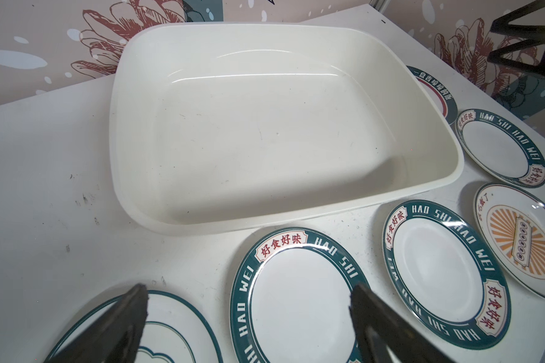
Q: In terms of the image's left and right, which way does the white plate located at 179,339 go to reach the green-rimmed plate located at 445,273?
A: right
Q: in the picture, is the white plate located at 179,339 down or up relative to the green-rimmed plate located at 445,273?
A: down
